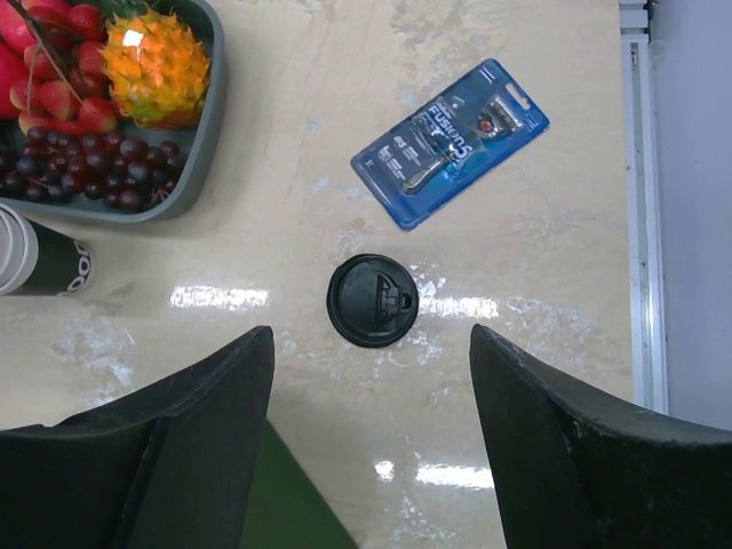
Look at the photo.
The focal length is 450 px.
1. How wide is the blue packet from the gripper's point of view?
9.6 centimeters
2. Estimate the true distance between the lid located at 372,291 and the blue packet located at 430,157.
15.9 centimeters
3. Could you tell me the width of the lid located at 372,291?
9.0 centimeters
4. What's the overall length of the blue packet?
19.7 centimeters
